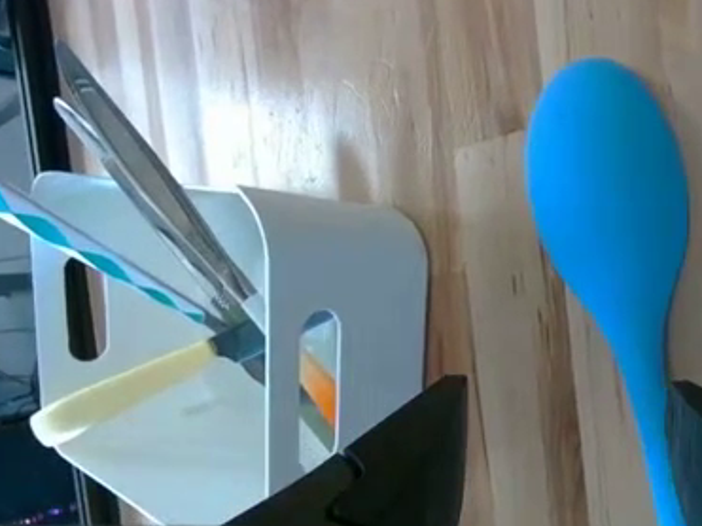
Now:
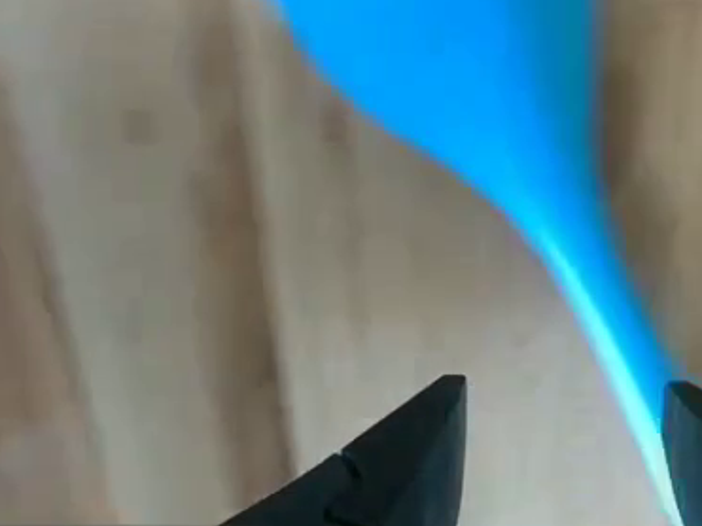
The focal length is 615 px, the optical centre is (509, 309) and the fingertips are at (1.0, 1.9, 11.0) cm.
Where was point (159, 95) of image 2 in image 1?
[524, 266]
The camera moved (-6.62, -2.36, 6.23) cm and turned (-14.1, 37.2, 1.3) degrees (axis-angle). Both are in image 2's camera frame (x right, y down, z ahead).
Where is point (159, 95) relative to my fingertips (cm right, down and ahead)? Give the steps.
Same point in image 1: (524, 266)
Lens distortion: small
With the camera's turn undone = (524, 266) rotated by (14.1, -37.2, -1.3) degrees = (46, 76)
Disparity in x = 46 − 159 = -113 px
Pixels from centre = 46 − 509 = -463 px
Depth = (focal length × move right − pixels from centre × move ahead) / disparity = (615 × (-6.62) − (-463) × 6.23) / (-113) = (-4071.3 − (-2884.49)) / (-113) = -1186.81 / (-113) = 10.5 cm
Right of the camera = (x − centre x) × depth / focal length = (159 − 509) × 10.5 / 615 = -6.0 cm
Down from the camera = (y − centre y) × depth / focal length = (95 − 309) × 10.5 / 615 = -3.7 cm
From the fingertips = (right, down, depth) − fingertips = (-6.0, -3.7, 10.5) − (1.0, 1.9, 11.0) = (-7.0, -5.6, -0.5) cm
Is that point where the fingertips would close? no
